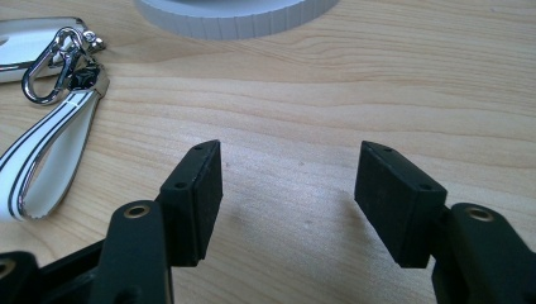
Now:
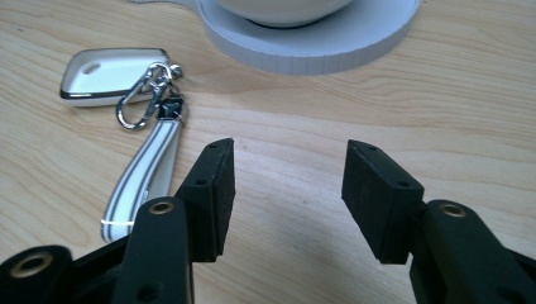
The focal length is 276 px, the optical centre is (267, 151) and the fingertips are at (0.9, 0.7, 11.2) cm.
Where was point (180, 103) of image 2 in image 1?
[97, 72]
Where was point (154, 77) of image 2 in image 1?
[63, 44]
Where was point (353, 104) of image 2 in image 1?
[285, 64]
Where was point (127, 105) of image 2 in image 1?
[36, 79]
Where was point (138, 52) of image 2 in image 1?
[51, 23]
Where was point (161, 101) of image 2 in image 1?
[74, 72]
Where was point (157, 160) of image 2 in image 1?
[54, 131]
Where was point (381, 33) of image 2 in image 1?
out of view
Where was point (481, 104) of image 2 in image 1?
[415, 56]
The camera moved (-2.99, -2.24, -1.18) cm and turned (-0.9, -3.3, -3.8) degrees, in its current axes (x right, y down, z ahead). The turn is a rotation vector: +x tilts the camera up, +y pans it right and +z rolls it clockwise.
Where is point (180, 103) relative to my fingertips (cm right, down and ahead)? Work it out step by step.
In image 1: (97, 72)
Lens distortion: small
Without the rotation = (97, 72) rotated by (0.9, 3.3, 3.8) degrees = (123, 60)
Parallax in x = 123 - 180 = -57 px
Pixels from centre = 123 - 267 = -144 px
Depth = (focal length · move right - pixels from centre · move ahead) / parallax = (276 · (-2.99) - (-144) · (-1.18)) / (-57) = (-825.24 - 169.92) / (-57) = -995.16 / (-57) = 17.5 cm
Right of the camera = (x - centre x) · depth / focal length = (180 - 267) · 17.5 / 276 = -5.5 cm
Down from the camera = (y - centre y) · depth / focal length = (103 - 151) · 17.5 / 276 = -3.0 cm
Offset = (right, down, depth) - fingertips = (-5.5, -3.0, 17.5) - (0.9, 0.7, 11.2) = (-6.4, -3.7, 6.3) cm
Between the fingers? no
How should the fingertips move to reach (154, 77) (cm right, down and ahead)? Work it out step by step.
In image 1: (63, 44)
Lens distortion: small
Without the rotation = (63, 44) rotated by (0.9, 3.3, 3.8) degrees = (93, 31)
Parallax in x = 93 - 154 = -61 px
Pixels from centre = 93 - 267 = -174 px
Depth = (focal length · move right - pixels from centre · move ahead) / parallax = (276 · (-2.99) - (-174) · (-1.18)) / (-61) = (-825.24 - 205.32) / (-61) = -1030.56 / (-61) = 16.9 cm
Right of the camera = (x - centre x) · depth / focal length = (154 - 267) · 16.9 / 276 = -6.9 cm
Down from the camera = (y - centre y) · depth / focal length = (77 - 151) · 16.9 / 276 = -4.5 cm
Offset = (right, down, depth) - fingertips = (-6.9, -4.5, 16.9) - (0.9, 0.7, 11.2) = (-7.8, -5.2, 5.7) cm
Between the fingers? no
